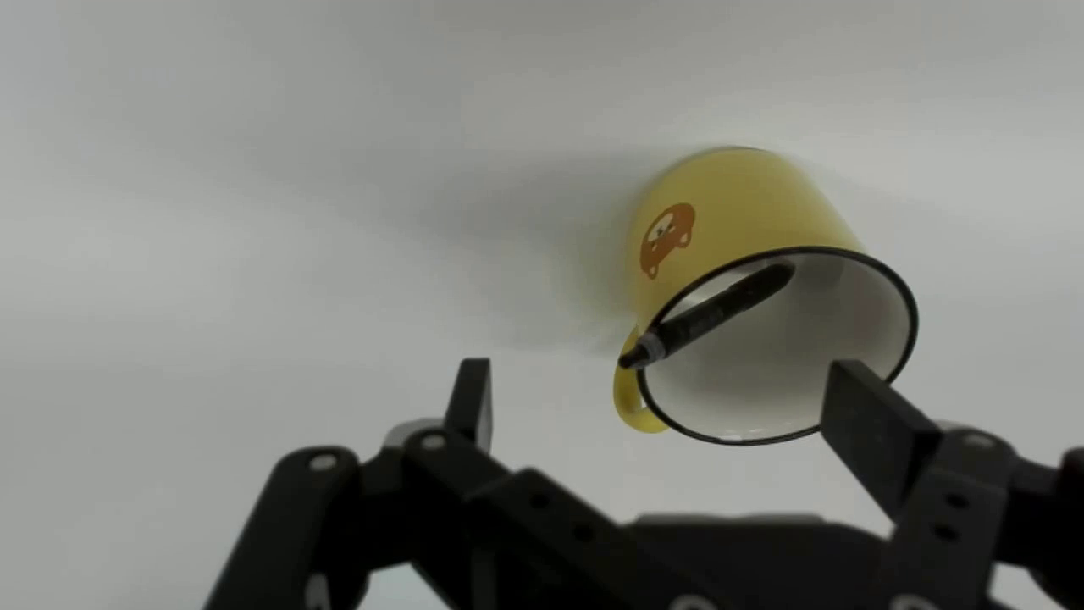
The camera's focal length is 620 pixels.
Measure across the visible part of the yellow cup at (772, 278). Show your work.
True size ≈ 11.4 cm
Edge pixels: (757, 443), (784, 160)
Size in pixels = sqrt((784 - 757)^2 + (443 - 160)^2) = 284 px
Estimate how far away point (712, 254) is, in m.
0.21
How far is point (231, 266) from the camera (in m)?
0.30
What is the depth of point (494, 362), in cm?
34.1
